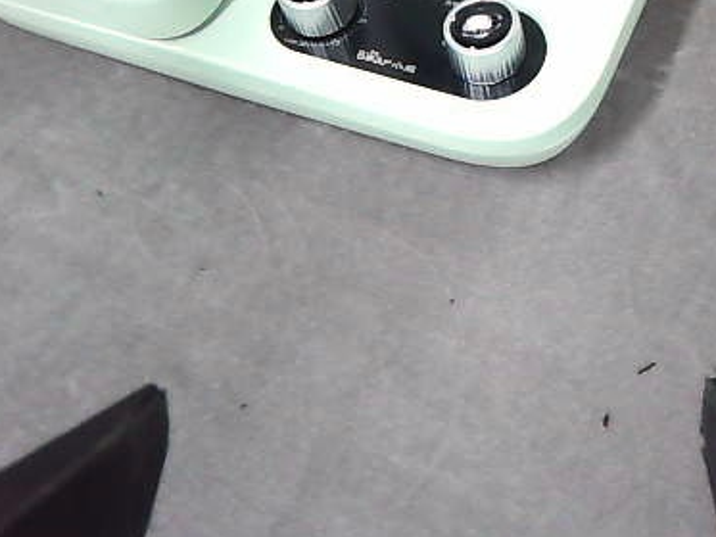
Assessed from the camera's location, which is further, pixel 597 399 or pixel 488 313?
pixel 488 313

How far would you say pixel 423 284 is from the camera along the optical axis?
392mm

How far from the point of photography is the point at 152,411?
120 mm

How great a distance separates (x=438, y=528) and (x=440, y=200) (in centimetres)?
14.8

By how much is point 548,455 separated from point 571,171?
13.2cm

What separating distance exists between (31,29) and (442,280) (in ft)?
0.885

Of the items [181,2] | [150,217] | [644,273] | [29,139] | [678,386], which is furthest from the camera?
[29,139]

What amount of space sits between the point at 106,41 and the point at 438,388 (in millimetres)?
242

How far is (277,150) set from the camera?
1.460ft

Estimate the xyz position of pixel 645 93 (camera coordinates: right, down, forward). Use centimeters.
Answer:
(13.9, -8.4, 40.3)

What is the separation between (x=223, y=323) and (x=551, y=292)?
0.496 ft

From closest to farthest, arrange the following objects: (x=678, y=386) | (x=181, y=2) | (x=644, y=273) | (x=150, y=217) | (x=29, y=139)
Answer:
(x=678, y=386) → (x=644, y=273) → (x=181, y=2) → (x=150, y=217) → (x=29, y=139)

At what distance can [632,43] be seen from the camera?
0.417 m

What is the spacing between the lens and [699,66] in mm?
401

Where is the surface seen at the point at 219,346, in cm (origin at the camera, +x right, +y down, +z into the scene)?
(-6.3, 3.5, 40.6)

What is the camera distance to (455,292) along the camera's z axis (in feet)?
1.268

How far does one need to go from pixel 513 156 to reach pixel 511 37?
0.050 m

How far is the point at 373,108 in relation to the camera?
375 millimetres

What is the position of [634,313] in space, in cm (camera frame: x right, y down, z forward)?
(11.7, 1.9, 36.1)

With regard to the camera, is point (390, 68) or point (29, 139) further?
point (29, 139)

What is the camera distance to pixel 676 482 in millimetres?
330

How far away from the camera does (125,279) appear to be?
435 mm

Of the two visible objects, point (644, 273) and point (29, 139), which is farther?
point (29, 139)
